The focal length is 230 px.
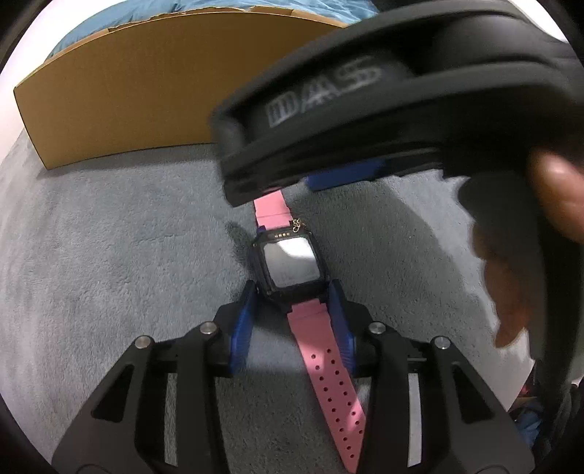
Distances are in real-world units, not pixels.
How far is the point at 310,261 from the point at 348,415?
0.290 ft

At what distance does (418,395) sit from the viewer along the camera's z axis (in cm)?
9.4

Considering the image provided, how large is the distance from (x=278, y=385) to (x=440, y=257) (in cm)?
15.0

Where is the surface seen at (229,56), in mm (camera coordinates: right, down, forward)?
(-42, -114, 108)

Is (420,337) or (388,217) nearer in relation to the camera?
(420,337)

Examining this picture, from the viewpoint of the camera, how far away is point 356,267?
5.43 inches

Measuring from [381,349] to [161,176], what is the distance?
17.6 cm

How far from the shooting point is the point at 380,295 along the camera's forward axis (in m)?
0.129

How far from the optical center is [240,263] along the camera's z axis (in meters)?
0.127

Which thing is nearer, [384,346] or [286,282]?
[384,346]

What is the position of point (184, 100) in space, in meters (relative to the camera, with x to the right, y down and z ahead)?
(-0.080, -0.096, 0.129)

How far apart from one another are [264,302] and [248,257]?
28mm

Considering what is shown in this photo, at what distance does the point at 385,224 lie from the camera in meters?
0.160

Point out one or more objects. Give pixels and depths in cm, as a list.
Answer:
- grey fleece blanket [110, 255]: 10.8 cm
- pink-strapped smartwatch [290, 263]: 11.7 cm

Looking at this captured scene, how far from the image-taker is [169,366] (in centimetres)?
6.2

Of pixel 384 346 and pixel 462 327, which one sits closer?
pixel 384 346

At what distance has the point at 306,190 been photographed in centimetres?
16.3

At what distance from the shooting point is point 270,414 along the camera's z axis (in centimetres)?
8.4
